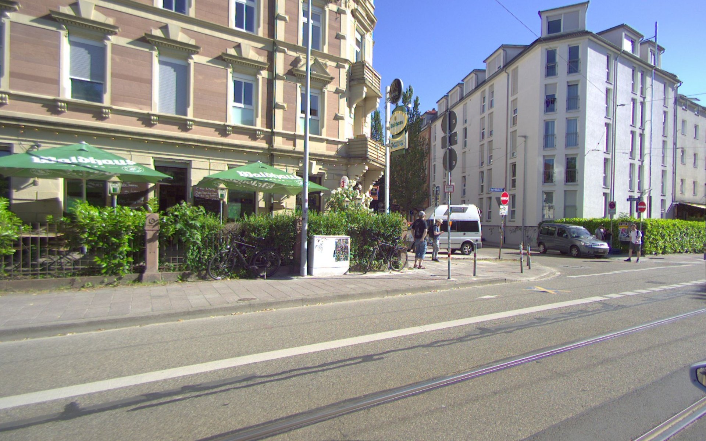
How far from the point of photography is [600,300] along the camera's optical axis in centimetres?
724

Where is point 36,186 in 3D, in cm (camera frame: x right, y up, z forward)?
(-1016, 114, 1154)

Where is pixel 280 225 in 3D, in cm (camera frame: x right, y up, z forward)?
(-195, -5, 944)

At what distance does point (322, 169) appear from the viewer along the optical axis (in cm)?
1649

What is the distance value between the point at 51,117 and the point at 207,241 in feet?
25.2

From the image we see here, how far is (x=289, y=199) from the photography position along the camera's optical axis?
15.7 m

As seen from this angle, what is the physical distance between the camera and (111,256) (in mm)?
7715

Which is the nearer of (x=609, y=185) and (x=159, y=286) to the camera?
(x=159, y=286)

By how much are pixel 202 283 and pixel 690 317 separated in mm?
9213

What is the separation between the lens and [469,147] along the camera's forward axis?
39761mm

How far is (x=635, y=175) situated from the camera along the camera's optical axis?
32.5m

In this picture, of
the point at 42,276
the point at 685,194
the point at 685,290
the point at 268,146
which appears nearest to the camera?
the point at 42,276

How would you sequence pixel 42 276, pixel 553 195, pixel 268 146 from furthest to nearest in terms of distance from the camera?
pixel 553 195
pixel 268 146
pixel 42 276

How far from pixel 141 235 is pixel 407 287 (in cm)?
610

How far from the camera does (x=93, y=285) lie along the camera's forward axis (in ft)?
24.4

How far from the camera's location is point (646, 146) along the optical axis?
3308 cm

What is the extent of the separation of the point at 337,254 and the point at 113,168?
20.1ft

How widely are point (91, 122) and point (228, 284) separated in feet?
28.3

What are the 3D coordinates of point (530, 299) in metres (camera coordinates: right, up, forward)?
(3.54, -1.49, 7.35)

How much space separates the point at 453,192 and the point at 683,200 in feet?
71.4

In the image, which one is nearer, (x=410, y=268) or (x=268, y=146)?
(x=410, y=268)

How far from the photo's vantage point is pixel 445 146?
31.5ft

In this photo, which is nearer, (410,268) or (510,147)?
(410,268)
